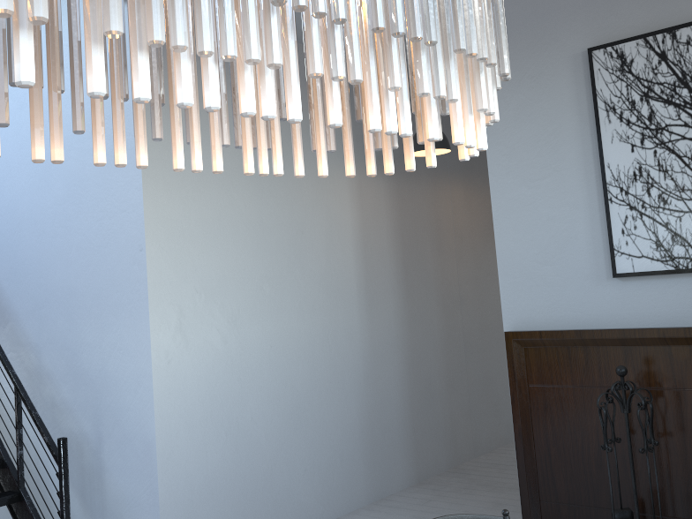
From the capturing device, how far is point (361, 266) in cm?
587

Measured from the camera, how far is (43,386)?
4.97 metres

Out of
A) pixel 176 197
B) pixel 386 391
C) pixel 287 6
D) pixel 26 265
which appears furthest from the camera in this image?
pixel 386 391

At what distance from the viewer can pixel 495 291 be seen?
24.6 ft

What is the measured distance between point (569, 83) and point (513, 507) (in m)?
2.82

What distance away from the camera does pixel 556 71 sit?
4.52m

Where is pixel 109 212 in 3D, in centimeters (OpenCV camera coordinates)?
(-139, -28, 452)

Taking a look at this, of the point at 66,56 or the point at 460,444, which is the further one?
the point at 460,444

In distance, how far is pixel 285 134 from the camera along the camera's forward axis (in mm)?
5313

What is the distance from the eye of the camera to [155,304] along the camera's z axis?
4342mm

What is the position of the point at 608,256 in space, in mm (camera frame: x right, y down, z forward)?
(1437, -20, 4368)

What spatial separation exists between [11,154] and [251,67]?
5.17 metres

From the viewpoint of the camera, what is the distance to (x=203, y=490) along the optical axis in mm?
4516

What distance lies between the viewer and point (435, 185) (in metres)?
6.81

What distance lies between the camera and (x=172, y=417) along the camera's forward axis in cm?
437

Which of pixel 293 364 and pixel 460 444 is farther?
pixel 460 444

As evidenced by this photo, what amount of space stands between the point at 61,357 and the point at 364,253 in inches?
89.8

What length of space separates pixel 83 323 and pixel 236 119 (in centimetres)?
412

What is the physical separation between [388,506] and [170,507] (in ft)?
6.05

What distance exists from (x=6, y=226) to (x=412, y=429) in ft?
11.1

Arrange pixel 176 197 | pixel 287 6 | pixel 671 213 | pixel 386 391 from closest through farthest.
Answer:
pixel 287 6, pixel 671 213, pixel 176 197, pixel 386 391

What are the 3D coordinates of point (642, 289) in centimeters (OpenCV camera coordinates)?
(158, 15, 427)
